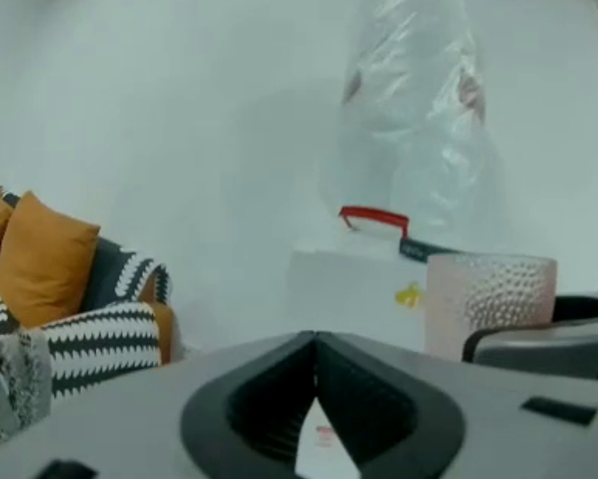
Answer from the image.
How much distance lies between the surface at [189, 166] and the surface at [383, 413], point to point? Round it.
66 centimetres.
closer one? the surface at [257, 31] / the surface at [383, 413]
The surface at [383, 413].
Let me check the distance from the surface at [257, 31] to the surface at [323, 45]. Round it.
21 centimetres.
